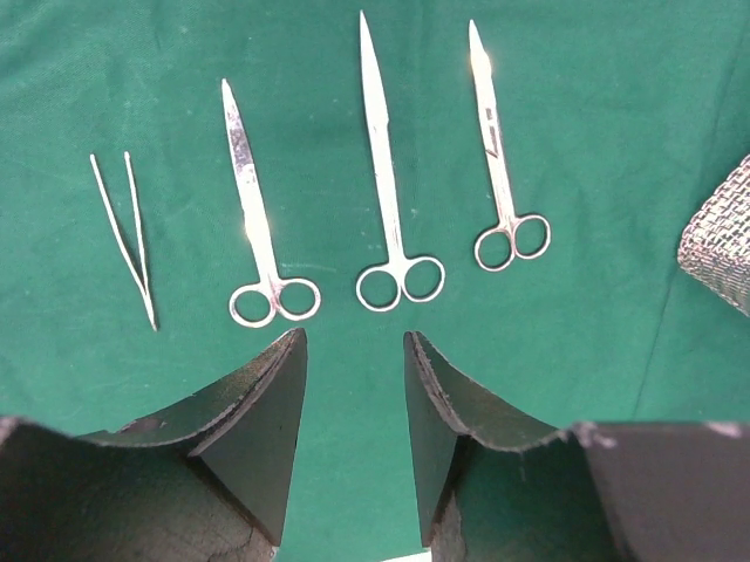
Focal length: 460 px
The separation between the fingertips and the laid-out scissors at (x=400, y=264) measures 5.1 inches.
